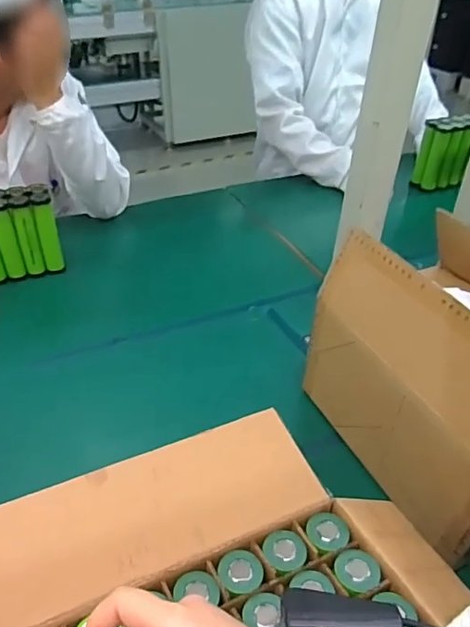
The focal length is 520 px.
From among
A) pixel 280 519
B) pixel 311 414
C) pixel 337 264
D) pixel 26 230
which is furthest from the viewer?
pixel 26 230

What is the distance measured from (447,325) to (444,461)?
13.0cm

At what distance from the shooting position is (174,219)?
3.922 feet

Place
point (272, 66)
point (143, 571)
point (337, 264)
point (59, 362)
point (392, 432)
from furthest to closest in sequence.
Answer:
point (272, 66)
point (59, 362)
point (337, 264)
point (392, 432)
point (143, 571)

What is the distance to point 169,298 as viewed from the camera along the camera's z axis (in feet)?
3.08

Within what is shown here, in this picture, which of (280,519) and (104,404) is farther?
(104,404)

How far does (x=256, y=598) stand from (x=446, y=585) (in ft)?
0.49

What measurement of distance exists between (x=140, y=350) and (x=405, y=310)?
42.8cm

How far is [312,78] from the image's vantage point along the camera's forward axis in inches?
52.58

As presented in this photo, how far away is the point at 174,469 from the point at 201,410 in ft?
1.00

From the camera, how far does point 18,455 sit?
63.2 cm

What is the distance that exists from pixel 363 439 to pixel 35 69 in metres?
0.81

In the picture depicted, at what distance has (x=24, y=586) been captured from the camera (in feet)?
1.09

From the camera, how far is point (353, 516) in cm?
39.6

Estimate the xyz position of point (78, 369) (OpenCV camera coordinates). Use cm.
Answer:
(-23.3, 8.4, 75.7)

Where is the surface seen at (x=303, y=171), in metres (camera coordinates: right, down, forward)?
(0.165, -0.336, 1.312)

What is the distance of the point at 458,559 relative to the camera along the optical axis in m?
0.50

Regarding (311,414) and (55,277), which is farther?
(55,277)

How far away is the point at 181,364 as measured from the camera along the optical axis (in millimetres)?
782

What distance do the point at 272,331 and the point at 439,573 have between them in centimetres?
49.0

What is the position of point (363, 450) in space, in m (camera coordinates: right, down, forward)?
(0.154, 0.166, 0.614)

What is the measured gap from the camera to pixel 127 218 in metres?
1.16

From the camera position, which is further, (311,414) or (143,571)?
(311,414)
